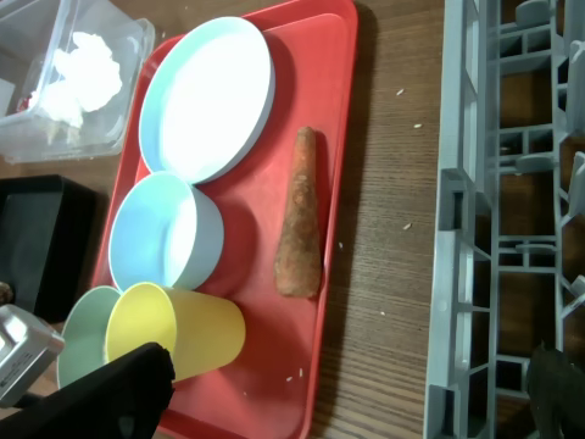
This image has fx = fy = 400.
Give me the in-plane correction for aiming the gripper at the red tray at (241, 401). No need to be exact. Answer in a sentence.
To face the red tray at (241, 401) head-on, the hand should translate 9 cm to the left and 20 cm down.

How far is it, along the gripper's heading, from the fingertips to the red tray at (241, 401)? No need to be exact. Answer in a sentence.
Only counting the approach direction, the red tray at (241, 401) is forward of the fingertip plane by 16 cm.

